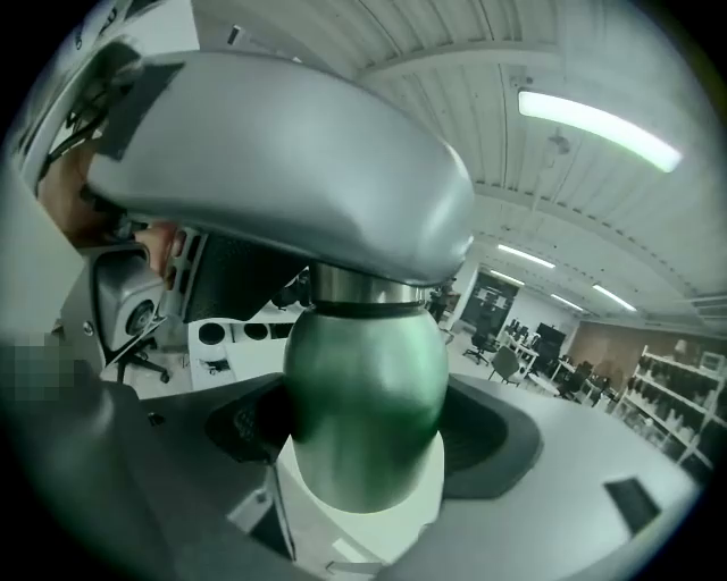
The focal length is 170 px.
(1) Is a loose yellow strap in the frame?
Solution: Nope
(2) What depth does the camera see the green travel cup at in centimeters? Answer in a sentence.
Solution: The green travel cup is at a depth of 5.6 centimeters.
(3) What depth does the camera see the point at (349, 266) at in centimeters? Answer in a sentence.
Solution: The scene depth at the point at (349, 266) is 5.3 centimeters.
